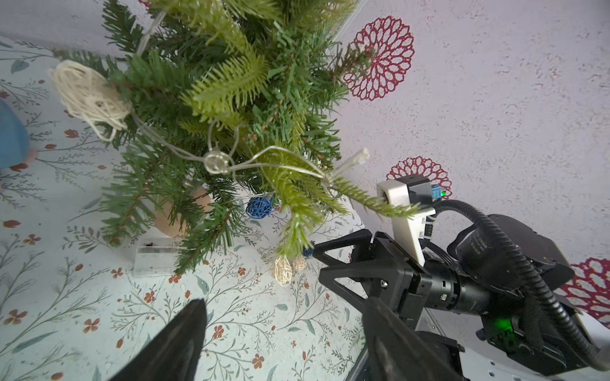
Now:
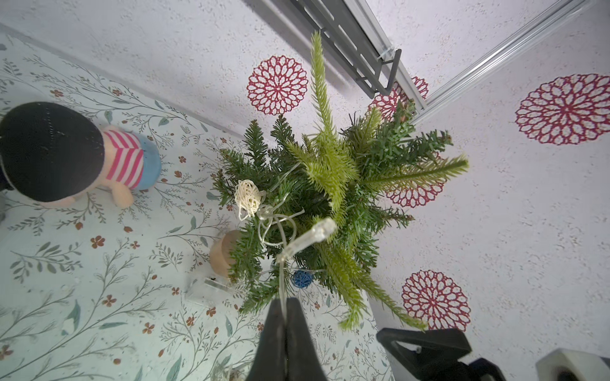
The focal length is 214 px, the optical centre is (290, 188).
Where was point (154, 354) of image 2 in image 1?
[110, 347]
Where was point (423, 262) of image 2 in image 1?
[401, 152]
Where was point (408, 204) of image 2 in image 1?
[377, 95]
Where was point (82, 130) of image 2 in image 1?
out of view
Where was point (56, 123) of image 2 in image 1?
out of view
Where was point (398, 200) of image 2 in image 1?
[366, 94]
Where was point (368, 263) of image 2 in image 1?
[328, 154]
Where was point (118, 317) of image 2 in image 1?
[38, 329]
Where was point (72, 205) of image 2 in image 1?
out of view
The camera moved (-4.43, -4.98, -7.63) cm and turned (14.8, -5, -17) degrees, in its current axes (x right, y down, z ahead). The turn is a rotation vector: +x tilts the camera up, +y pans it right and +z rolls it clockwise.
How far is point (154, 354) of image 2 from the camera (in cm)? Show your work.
In image 1: (110, 347)
Lens distortion: small, but non-square pixels can throw off triangulation
Depth by eye ≈ 28.8 cm
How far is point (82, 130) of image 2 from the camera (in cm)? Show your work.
In image 1: out of view, so can't triangulate
Depth by eye ≈ 27.5 cm
